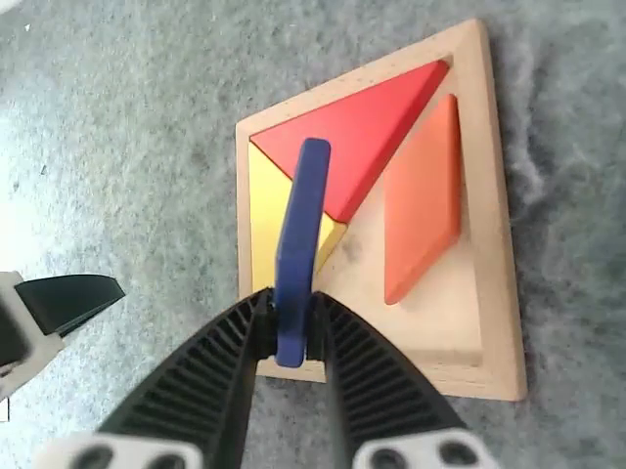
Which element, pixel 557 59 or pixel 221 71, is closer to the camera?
pixel 557 59

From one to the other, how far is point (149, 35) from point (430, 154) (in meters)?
0.242

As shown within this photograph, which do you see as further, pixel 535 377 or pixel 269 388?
pixel 269 388

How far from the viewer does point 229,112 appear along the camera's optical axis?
0.239 m

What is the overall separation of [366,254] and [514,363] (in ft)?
0.215

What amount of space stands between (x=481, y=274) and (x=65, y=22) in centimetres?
44.1

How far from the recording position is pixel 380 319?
0.547 feet

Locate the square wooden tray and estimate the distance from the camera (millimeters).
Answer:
(493, 244), 136 millimeters

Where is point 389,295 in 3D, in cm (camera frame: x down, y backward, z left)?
(2.2, -15.7, -2.4)

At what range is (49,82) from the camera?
1.359 ft

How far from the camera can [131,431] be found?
3.06 inches

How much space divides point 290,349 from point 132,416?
0.048 meters

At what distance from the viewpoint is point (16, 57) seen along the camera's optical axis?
1.592 ft

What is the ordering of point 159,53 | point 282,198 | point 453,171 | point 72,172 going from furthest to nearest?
point 72,172
point 159,53
point 282,198
point 453,171

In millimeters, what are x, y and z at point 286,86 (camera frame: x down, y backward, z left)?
(-72, -213, 18)

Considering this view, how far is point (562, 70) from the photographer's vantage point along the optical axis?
13.4cm

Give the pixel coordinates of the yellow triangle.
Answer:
(261, 224)

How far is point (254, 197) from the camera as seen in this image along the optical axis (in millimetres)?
206

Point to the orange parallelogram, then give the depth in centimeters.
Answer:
(424, 195), 15.1 centimeters

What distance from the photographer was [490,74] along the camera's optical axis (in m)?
0.142

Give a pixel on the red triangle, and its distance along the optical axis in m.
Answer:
[366, 132], 0.168 m
